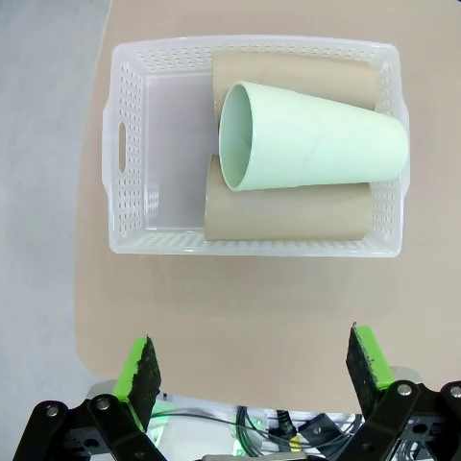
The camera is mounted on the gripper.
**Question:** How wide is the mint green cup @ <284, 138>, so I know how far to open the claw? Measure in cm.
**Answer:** 7.4 centimeters.

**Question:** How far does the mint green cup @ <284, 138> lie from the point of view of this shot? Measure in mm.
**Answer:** 254 millimeters.

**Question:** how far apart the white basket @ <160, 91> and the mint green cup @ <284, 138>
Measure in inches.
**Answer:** 8.0 inches.

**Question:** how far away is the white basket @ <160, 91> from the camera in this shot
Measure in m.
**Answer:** 0.378 meters.

